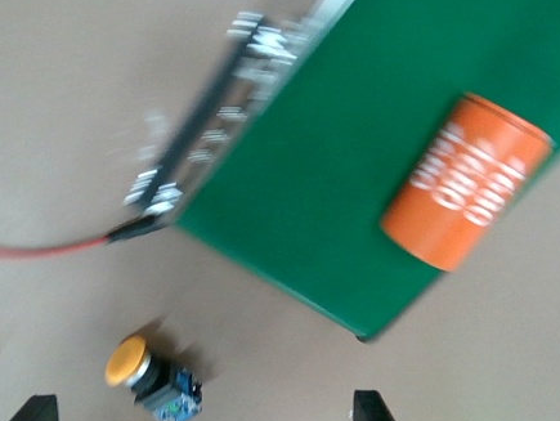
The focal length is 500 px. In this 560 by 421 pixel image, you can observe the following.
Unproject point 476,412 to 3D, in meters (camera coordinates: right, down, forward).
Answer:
(0.179, 0.185, 0.467)

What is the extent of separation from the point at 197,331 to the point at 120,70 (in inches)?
8.25

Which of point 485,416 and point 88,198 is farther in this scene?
point 485,416

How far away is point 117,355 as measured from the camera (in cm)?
38.2

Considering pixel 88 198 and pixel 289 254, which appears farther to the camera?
pixel 88 198

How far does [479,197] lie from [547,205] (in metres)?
0.145

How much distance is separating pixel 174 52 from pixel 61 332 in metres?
0.238

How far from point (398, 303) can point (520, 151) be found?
113 millimetres

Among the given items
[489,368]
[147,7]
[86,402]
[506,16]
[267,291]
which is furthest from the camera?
[489,368]

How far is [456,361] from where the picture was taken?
43.6cm

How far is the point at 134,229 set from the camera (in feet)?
1.142

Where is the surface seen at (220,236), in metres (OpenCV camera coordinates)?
(-0.034, 0.015, 0.284)

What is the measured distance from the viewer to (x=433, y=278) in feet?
1.002

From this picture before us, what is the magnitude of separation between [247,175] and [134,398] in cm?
26.1

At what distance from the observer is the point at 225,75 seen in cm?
26.9

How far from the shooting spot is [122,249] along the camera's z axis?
35.7 cm

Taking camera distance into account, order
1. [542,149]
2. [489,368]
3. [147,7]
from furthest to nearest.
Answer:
[489,368], [147,7], [542,149]

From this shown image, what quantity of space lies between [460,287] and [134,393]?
0.284 m

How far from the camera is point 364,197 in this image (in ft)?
0.919

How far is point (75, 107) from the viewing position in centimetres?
30.9

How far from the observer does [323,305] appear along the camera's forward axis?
12.28 inches

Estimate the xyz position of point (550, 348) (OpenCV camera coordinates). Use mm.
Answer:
(230, 118, 441)
